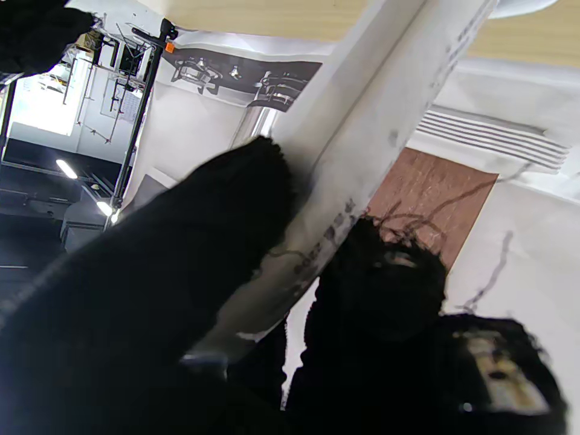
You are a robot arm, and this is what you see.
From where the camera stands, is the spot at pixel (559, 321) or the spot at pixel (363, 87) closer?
The spot at pixel (363, 87) is nearer.
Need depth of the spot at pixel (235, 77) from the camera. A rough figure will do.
Roughly 32 inches.
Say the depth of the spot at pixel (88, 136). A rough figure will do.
It's 185 inches away.
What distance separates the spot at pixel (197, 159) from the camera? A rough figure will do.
It's about 35 inches away.
